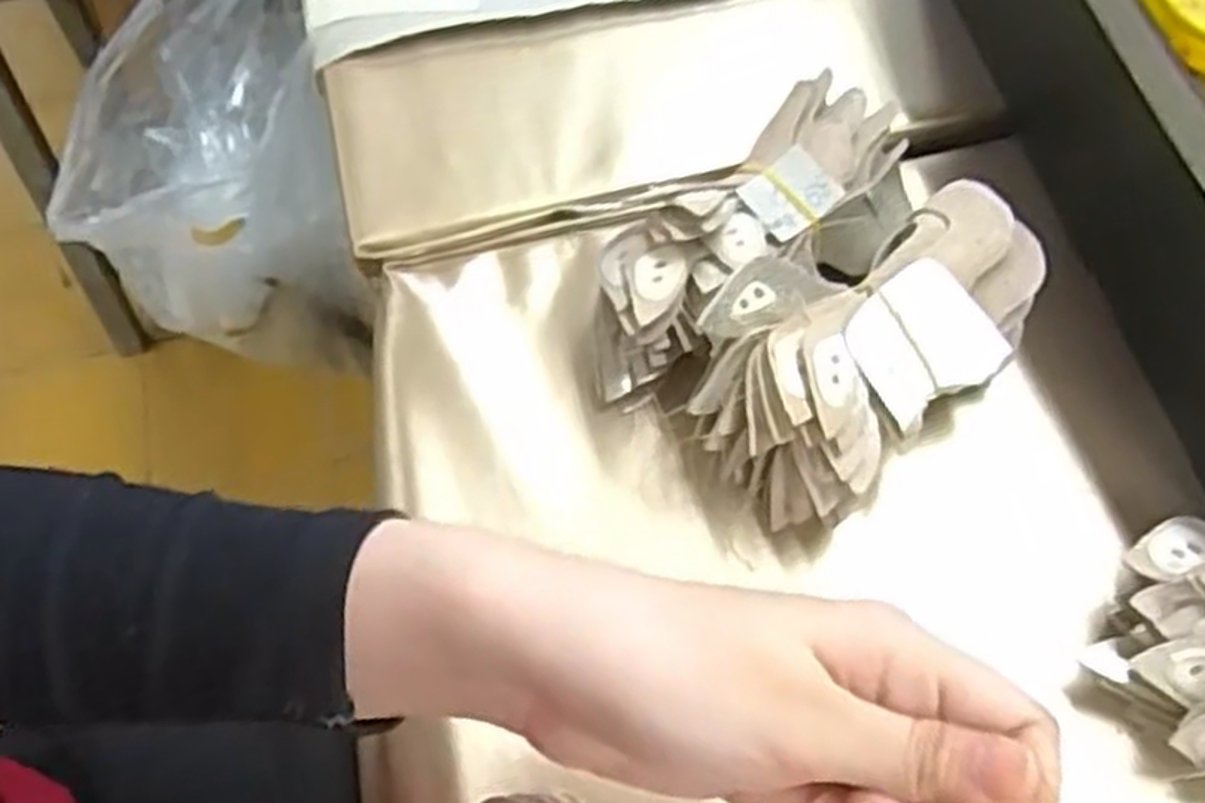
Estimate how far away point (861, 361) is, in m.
0.390
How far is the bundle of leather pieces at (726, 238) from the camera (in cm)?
44.4
